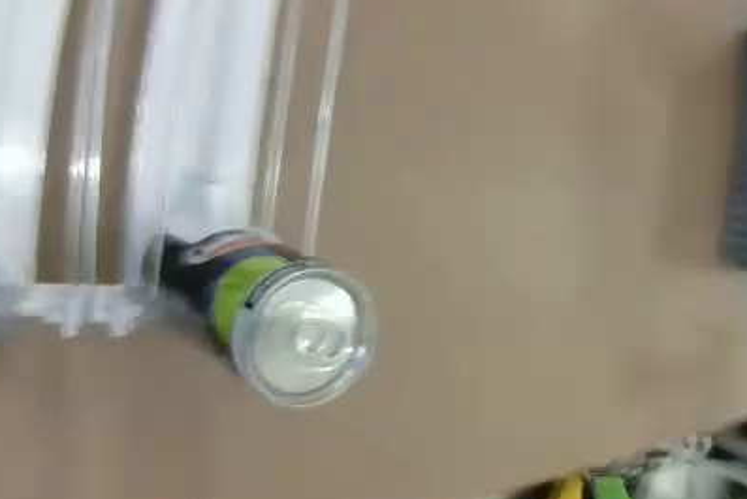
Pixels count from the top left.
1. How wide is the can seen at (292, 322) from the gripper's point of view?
About 0.048 metres
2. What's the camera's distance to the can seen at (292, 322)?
About 0.248 metres
